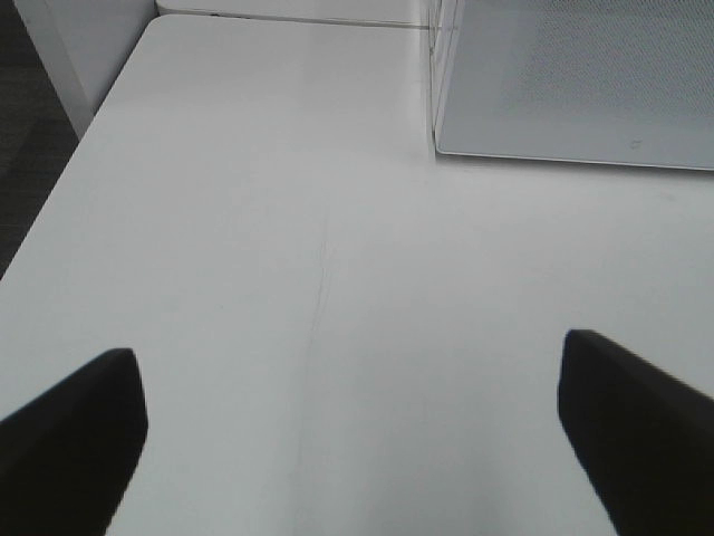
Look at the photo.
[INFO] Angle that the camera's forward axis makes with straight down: 37°
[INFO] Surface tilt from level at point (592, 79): 90°
